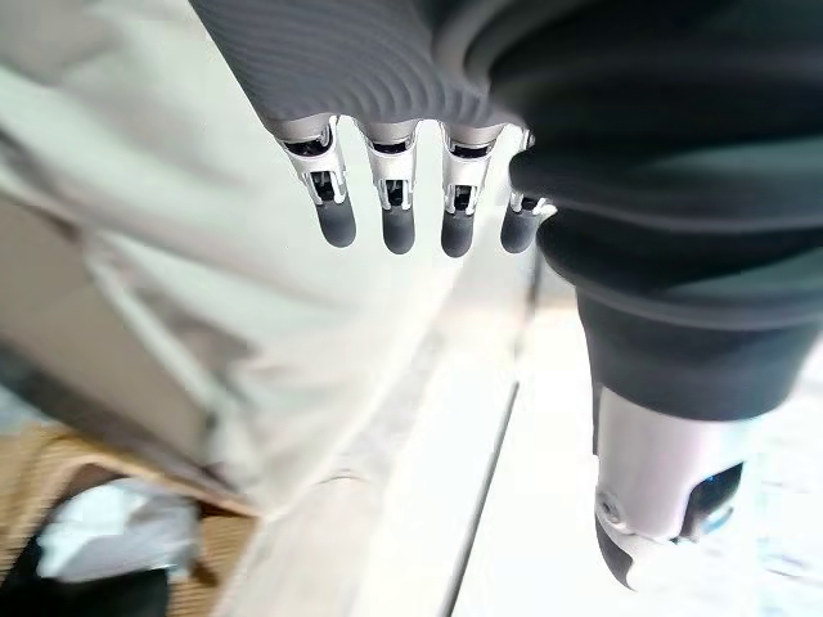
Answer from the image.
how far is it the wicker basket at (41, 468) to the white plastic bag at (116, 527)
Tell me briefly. Just about 4.6 inches.
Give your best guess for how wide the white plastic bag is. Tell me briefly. Probably around 3.5 inches.
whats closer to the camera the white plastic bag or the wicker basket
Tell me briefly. That's the wicker basket.
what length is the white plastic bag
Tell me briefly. 5.9 inches.
